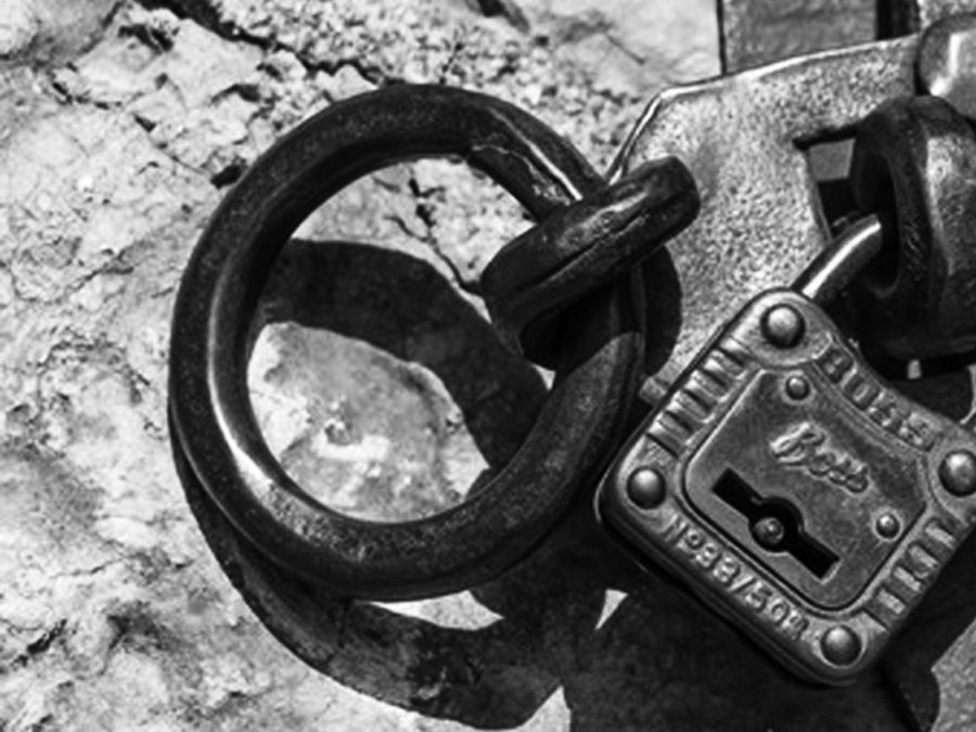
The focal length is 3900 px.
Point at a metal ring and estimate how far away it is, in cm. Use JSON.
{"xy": [235, 302], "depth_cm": 60.1}
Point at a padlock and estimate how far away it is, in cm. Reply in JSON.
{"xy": [816, 472], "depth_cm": 59.6}
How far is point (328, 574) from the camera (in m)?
0.594
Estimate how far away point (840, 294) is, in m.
0.615
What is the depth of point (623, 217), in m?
0.581
